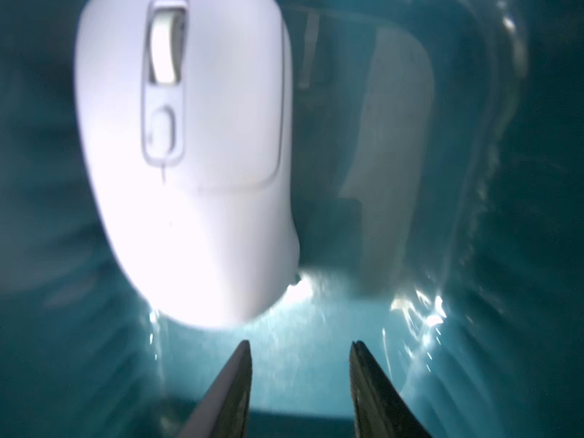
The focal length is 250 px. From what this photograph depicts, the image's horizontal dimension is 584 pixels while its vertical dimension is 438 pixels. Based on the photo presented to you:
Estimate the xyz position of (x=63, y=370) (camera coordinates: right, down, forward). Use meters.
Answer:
(-0.076, 0.047, 0.083)

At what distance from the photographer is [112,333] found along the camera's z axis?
9.9cm

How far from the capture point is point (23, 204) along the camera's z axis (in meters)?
0.06

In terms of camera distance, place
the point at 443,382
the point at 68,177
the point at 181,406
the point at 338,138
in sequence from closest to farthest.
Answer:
the point at 68,177, the point at 338,138, the point at 443,382, the point at 181,406

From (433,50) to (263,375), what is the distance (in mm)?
153

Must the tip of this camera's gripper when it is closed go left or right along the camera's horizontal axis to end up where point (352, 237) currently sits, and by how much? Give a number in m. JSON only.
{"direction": "right", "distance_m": 0.024}

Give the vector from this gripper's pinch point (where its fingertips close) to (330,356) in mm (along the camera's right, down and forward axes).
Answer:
(18, 15, 29)

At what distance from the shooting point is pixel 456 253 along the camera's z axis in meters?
0.10

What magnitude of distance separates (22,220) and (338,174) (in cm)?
9.6

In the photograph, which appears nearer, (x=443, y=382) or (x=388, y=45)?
(x=388, y=45)

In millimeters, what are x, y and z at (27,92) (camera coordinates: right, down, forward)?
(-65, -29, 60)

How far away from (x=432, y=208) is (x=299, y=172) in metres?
0.06

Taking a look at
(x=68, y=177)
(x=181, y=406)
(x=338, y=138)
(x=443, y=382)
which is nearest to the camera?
(x=68, y=177)

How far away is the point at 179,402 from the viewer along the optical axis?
0.444 feet

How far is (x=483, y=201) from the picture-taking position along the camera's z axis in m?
0.10

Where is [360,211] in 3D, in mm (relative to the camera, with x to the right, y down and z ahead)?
(29, -3, 103)

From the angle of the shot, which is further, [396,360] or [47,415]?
[396,360]

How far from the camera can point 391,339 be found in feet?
0.39

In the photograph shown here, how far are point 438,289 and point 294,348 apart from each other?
0.07 meters

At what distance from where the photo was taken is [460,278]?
0.10m

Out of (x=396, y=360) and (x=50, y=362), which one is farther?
(x=396, y=360)

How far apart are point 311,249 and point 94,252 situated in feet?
0.26

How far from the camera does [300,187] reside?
0.10 m

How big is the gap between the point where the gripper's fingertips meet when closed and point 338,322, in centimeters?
3.1

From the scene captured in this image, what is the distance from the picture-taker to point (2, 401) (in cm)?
6.8

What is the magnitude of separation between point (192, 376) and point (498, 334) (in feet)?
0.46

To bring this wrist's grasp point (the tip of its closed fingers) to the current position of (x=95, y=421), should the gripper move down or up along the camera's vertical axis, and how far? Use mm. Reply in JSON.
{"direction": "down", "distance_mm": 24}
